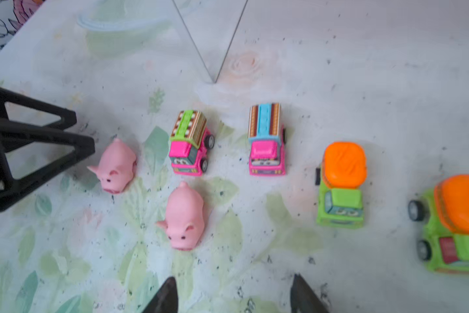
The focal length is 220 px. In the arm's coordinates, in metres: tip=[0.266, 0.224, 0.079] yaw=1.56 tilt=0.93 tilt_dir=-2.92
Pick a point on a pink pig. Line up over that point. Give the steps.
Pink pig: pixel (186, 217)
Going straight down, the gripper lands at: (262, 280)
Offset right in the picture ≈ -0.051 m
Offset up in the picture ≈ 0.041 m
Picture right, in the arm's axes = (cos(yaw), sin(yaw)) = (cos(1.56), sin(1.56)) = (0.011, 1.000)
Picture up, in the arm's axes = (-sin(yaw), cos(yaw)) = (-1.000, 0.011)
Move = offset right × picture right + offset up × picture up = -0.051 × (0.011, 1.000) + 0.041 × (-1.000, 0.011) = (-0.042, -0.051) m
New position = tip + move = (0.266, 0.224) + (-0.042, -0.051) = (0.224, 0.173) m
Length of the move = √((-0.042)² + (-0.051)²) = 0.066 m
Lined up before the move (within 0.02 m)? 0.066 ≥ 0.02, so no
